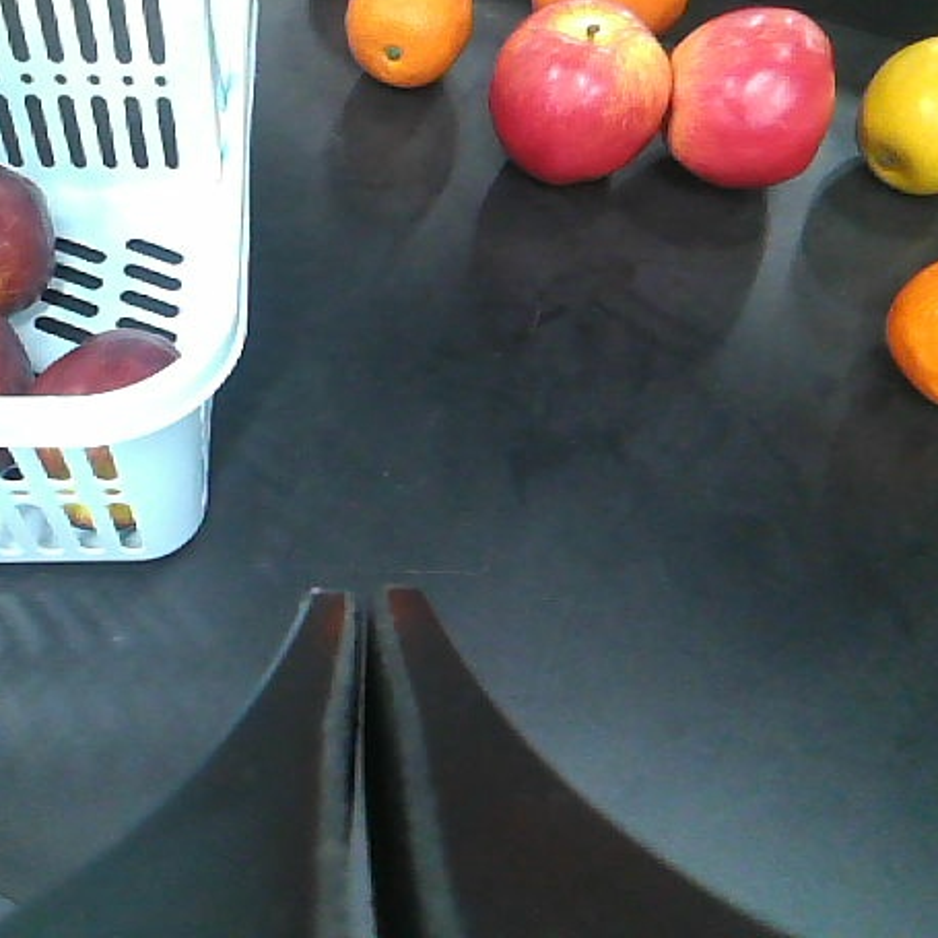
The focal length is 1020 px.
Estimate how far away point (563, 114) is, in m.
0.532
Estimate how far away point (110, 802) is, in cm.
38.9
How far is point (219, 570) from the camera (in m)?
0.444
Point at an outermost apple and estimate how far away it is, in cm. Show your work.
Position in the image: (582, 73)
Opposite edges: (515, 28), (637, 151)
Size in pixels = sqrt((637 - 515)^2 + (151 - 28)^2) = 173 px
Physical size ≈ 9.4 cm
Depth = focal length * physical size / size in pixels = 1020 * 9.4 / 173 = 55.4 cm
